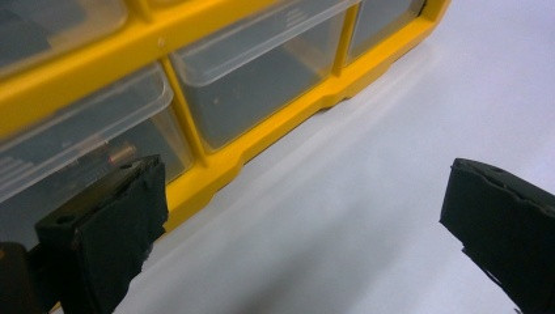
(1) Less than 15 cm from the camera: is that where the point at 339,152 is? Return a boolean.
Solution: False
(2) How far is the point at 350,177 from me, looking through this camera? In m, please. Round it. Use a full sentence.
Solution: Looking through the camera, the point at 350,177 is about 0.20 m away.
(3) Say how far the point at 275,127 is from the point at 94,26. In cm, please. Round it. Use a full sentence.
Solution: The point at 94,26 lies at a distance from the point at 275,127 of about 12 cm.
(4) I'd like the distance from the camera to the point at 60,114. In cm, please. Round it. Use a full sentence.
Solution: From the lens, the point at 60,114 is about 9 cm away.
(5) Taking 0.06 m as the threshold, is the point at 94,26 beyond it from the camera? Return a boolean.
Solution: True
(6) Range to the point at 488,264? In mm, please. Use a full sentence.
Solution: The distance from the camera to the point at 488,264 is 74 mm.
